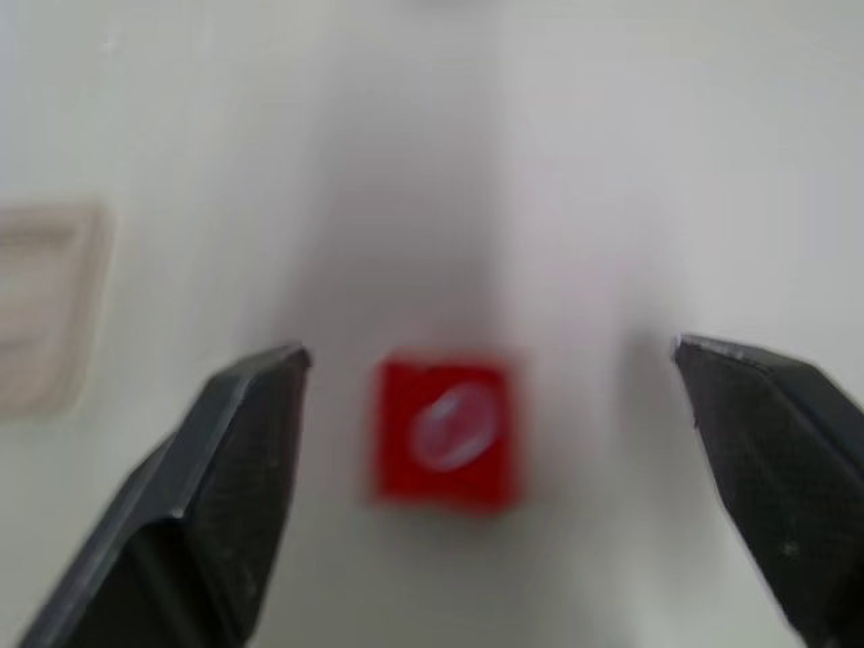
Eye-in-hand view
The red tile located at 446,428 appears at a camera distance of 11 cm.
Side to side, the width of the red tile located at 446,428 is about 3 cm.
